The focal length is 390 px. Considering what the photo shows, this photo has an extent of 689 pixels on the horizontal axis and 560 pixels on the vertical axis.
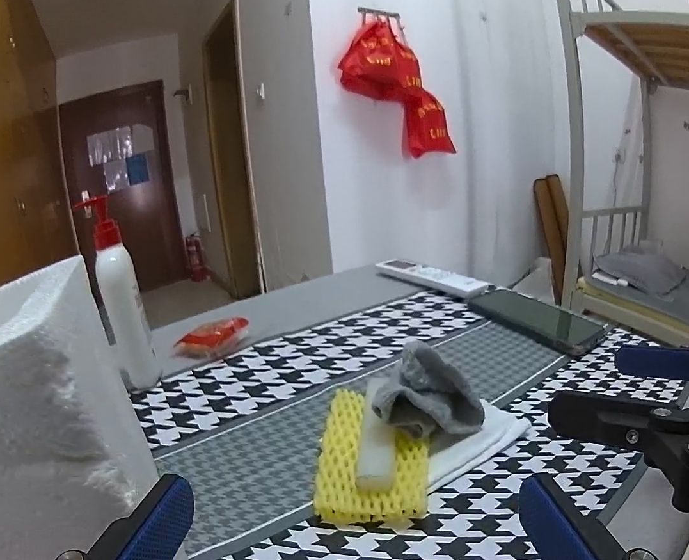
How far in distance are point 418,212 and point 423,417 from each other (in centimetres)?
151.6

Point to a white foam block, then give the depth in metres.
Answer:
[377,447], 0.221 metres

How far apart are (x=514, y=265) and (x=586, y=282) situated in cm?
81.1

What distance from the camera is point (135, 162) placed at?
3.25 metres

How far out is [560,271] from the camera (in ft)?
6.90

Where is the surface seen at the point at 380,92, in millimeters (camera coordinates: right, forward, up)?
(131, 1392, 729)

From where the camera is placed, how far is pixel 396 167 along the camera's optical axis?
1565 millimetres

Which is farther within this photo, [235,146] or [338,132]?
[235,146]

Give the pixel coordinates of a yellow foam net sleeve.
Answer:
(338, 470)

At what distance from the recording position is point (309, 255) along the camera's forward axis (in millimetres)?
1670

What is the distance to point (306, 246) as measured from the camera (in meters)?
1.67

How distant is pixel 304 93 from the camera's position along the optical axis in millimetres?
1395

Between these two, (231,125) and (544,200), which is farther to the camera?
(231,125)

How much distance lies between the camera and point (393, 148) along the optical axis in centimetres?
153.9

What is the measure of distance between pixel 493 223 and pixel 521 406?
183.8 centimetres

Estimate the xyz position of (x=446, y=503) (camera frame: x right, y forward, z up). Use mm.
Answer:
(60, 198, -128)

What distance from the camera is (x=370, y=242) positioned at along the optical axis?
158.0 cm

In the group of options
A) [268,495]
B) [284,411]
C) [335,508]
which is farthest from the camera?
[284,411]

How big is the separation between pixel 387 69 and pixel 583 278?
42.70 inches
